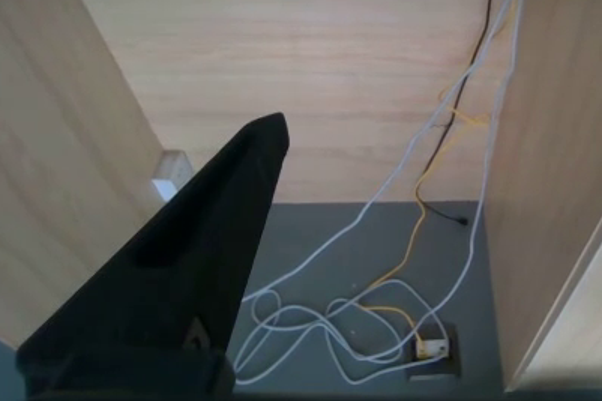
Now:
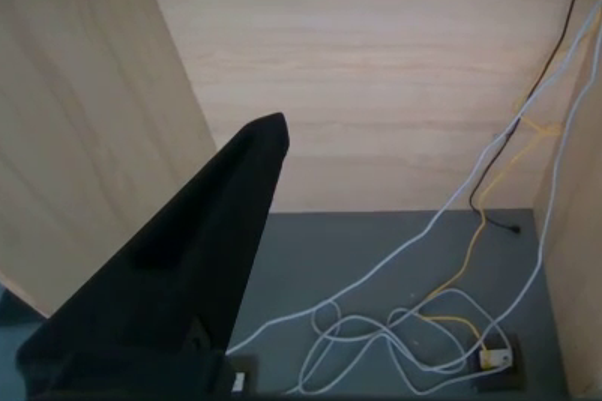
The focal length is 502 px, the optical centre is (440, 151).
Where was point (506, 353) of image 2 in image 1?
[443, 343]
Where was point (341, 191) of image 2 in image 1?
[287, 182]
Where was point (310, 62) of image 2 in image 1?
[237, 51]
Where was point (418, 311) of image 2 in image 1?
[357, 301]
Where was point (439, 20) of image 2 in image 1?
[359, 9]
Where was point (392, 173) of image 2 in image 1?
[335, 164]
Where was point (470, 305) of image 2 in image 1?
[411, 296]
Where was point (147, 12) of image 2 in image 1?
[64, 0]
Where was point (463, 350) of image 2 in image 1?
[399, 340]
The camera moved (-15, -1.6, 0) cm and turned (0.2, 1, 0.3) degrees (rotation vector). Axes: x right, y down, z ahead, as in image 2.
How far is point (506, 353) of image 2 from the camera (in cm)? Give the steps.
Same point in image 1: (443, 343)
Lens distortion: small
Without the rotation = (443, 343) rotated by (-0.2, -1, -0.3) degrees = (435, 345)
Parallax in x = 435 - 506 = -71 px
Pixels from centre = 435 - 440 = -5 px
Depth = (focal length * move right - pixels from centre * move ahead) / parallax = (502 * (-15) - (-5) * 0) / (-71) = (-7530 - 0) / (-71) = -7530 / (-71) = 106.1 cm
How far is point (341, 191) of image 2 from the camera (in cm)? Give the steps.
Same point in image 1: (287, 182)
Lens distortion: small
Without the rotation = (287, 182) rotated by (-0.2, -1, -0.3) degrees = (278, 185)
Parallax in x = 278 - 341 = -63 px
Pixels from centre = 278 - 440 = -162 px
Depth = (focal length * move right - pixels from centre * move ahead) / parallax = (502 * (-15) - (-162) * 0) / (-63) = (-7530 - 0) / (-63) = -7530 / (-63) = 119.5 cm
